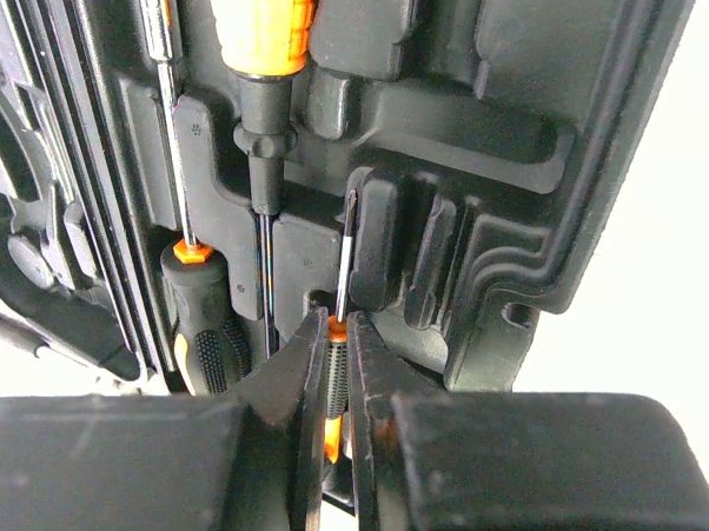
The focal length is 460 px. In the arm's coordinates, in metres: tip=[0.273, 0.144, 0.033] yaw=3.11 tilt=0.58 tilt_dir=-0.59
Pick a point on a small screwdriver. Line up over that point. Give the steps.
Small screwdriver: pixel (336, 324)
Going straight down, the gripper lands at: (337, 319)
Offset right in the image ≈ 0.001 m
Offset up in the image ≈ 0.000 m
Image right, in the arm's axes = (cos(yaw), sin(yaw)) = (cos(3.11), sin(3.11)) = (-1.000, 0.032)
Image up, in the arm's axes = (-sin(yaw), cos(yaw)) = (-0.032, -1.000)
Move = offset right × image right + offset up × image up = 0.001 × (-1.000, 0.032) + 0.000 × (-0.032, -1.000) = (-0.001, 0.000) m
New position = tip + move = (0.273, 0.144) + (-0.001, 0.000) = (0.272, 0.144) m
Length of the move = √((-0.001)² + 0.000²) = 0.001 m
Lined up to begin with (within 0.02 m)? 0.001 < 0.02, so yes
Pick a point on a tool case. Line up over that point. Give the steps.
Tool case: pixel (537, 128)
Going straight down, the gripper lands at: (337, 319)
Offset right in the image ≈ 0.046 m
Offset up in the image ≈ 0.065 m
Image right, in the arm's axes = (cos(yaw), sin(yaw)) = (cos(3.11), sin(3.11)) = (-1.000, 0.032)
Image up, in the arm's axes = (-sin(yaw), cos(yaw)) = (-0.032, -1.000)
Move = offset right × image right + offset up × image up = 0.046 × (-1.000, 0.032) + 0.065 × (-0.032, -1.000) = (-0.048, -0.064) m
New position = tip + move = (0.273, 0.144) + (-0.048, -0.064) = (0.225, 0.080) m
Length of the move = √((-0.048)² + (-0.064)²) = 0.080 m
Lined up to begin with (within 0.02 m)? 0.080 ≥ 0.02, so no
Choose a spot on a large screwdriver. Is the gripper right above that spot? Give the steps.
Large screwdriver: pixel (265, 12)
Going straight down, the gripper lands at: (337, 319)
Offset right in the image ≈ -0.010 m
Offset up in the image ≈ 0.089 m
Image right, in the arm's axes = (cos(yaw), sin(yaw)) = (cos(3.11), sin(3.11)) = (-1.000, 0.032)
Image up, in the arm's axes = (-sin(yaw), cos(yaw)) = (-0.032, -1.000)
Move = offset right × image right + offset up × image up = -0.010 × (-1.000, 0.032) + 0.089 × (-0.032, -1.000) = (0.007, -0.089) m
New position = tip + move = (0.273, 0.144) + (0.007, -0.089) = (0.280, 0.055) m
Length of the move = √(0.007² + (-0.089)²) = 0.089 m
Lined up (within 0.02 m)? 0.089 ≥ 0.02, so no
